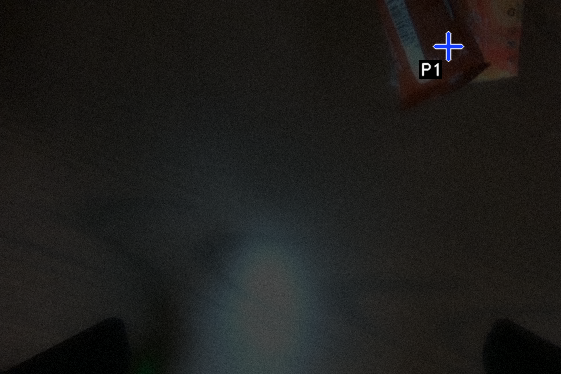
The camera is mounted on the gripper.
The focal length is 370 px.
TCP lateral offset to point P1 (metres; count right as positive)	+0.077
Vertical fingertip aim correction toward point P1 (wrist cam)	up
